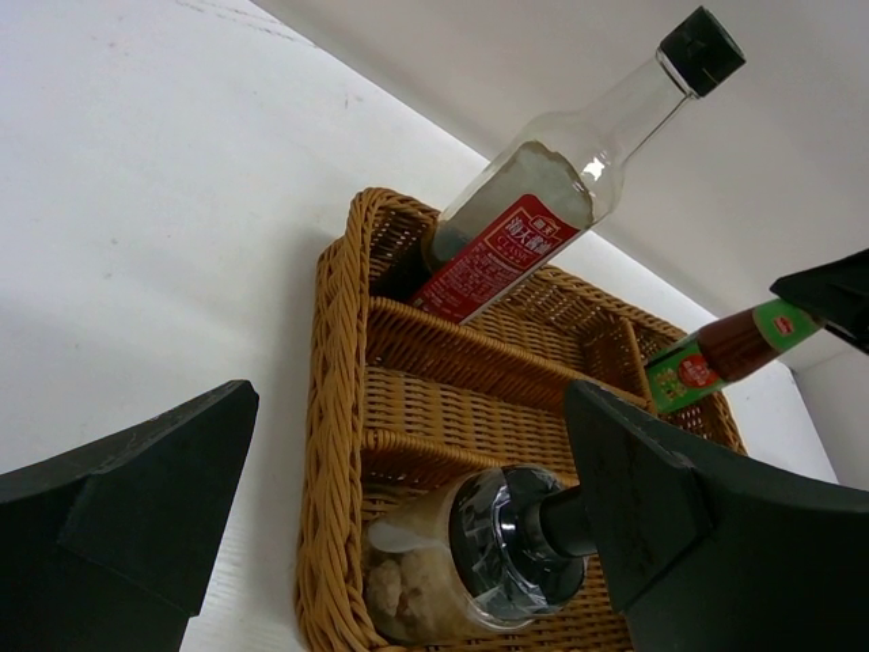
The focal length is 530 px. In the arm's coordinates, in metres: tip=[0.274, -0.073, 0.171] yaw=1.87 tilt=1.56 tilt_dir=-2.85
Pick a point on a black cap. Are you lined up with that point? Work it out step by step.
Black cap: pixel (701, 50)
Spot straight below the gripper: (225, 543)
Error right in the image ≈ 0.083 m
Error up in the image ≈ 0.150 m
Image right, in the arm's axes = (cos(yaw), sin(yaw)) = (cos(1.87), sin(1.87)) = (-0.295, 0.956)
Image up, in the arm's axes = (-sin(yaw), cos(yaw)) = (-0.956, -0.295)
Move = error right × image right + error up × image up = 0.083 × (-0.295, 0.956) + 0.150 × (-0.956, -0.295) = (-0.168, 0.035) m
Goal = tip + move = (0.274, -0.073) + (-0.168, 0.035) = (0.106, -0.038) m
Distance to move = √((-0.168)² + 0.035²) = 0.172 m
Lined up (within 0.02 m)? 0.172 ≥ 0.02, so no
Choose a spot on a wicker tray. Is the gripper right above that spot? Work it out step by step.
Wicker tray: pixel (424, 400)
Spot straight below the gripper: (225, 543)
Error right in the image ≈ 0.106 m
Error up in the image ≈ 0.112 m
Image right, in the arm's axes = (cos(yaw), sin(yaw)) = (cos(1.87), sin(1.87)) = (-0.295, 0.956)
Image up, in the arm's axes = (-sin(yaw), cos(yaw)) = (-0.956, -0.295)
Move = error right × image right + error up × image up = 0.106 × (-0.295, 0.956) + 0.112 × (-0.956, -0.295) = (-0.138, 0.068) m
Goal = tip + move = (0.274, -0.073) + (-0.138, 0.068) = (0.136, -0.005) m
Distance to move = √((-0.138)² + 0.068²) = 0.154 m
Lined up (within 0.02 m)? 0.154 ≥ 0.02, so no
